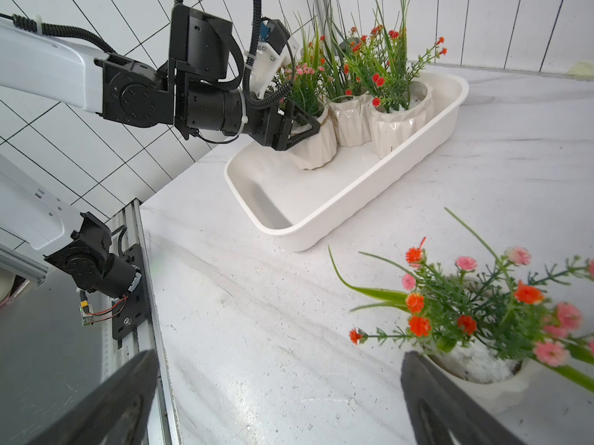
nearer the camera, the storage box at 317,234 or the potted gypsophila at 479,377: The potted gypsophila.
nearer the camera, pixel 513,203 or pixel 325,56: Pixel 513,203.
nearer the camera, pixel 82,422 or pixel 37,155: Pixel 82,422.
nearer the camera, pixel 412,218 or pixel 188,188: Pixel 412,218.
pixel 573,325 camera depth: 0.113 m.
